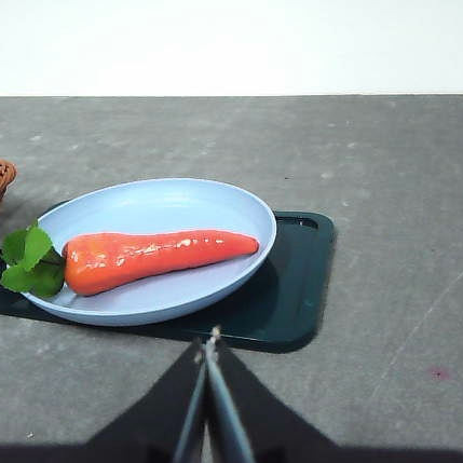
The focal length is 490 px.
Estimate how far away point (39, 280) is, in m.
0.32
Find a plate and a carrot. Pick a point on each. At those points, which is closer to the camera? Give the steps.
Plate: at (166, 204), depth ≈ 43.6 cm
Carrot: at (104, 261), depth ≈ 32.8 cm
Comparison: 32.8 < 43.6
Closer: carrot
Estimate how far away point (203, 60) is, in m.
0.74
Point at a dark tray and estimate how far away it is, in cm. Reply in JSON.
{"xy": [271, 315], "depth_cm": 31.5}
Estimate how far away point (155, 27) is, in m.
0.74
